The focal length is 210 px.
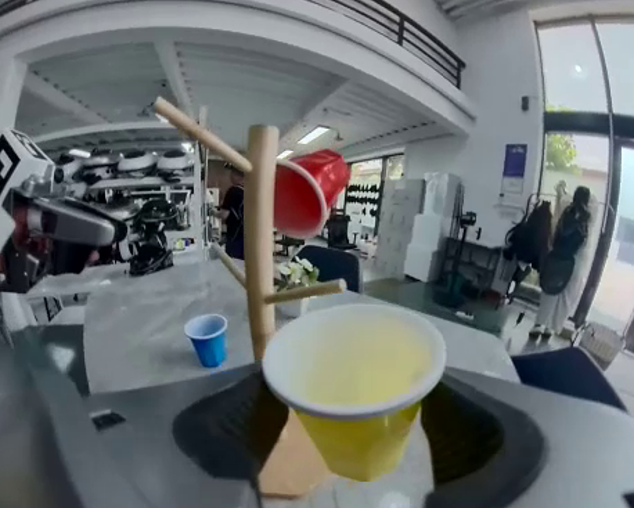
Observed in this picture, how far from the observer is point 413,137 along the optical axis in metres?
3.231

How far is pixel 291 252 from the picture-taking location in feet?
15.643

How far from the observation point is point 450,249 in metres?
2.606

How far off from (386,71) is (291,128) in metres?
2.472

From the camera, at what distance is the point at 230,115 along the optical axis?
3432 millimetres

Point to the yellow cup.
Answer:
[355,384]

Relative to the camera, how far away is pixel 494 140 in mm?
1990

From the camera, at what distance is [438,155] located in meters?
2.877

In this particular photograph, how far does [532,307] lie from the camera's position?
1809 mm

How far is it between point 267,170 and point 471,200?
3.271 m

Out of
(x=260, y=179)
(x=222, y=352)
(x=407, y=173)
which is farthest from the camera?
(x=407, y=173)

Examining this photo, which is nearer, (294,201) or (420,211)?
(294,201)

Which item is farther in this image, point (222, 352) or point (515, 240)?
point (515, 240)

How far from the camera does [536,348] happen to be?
117.3 centimetres

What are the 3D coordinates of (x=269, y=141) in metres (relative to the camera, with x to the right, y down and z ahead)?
(-0.032, -0.072, 0.127)

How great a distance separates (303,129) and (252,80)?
1717 millimetres

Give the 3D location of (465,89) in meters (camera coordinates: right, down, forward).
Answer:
(2.176, -2.651, 2.229)

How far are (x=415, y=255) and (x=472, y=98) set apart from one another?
2639mm
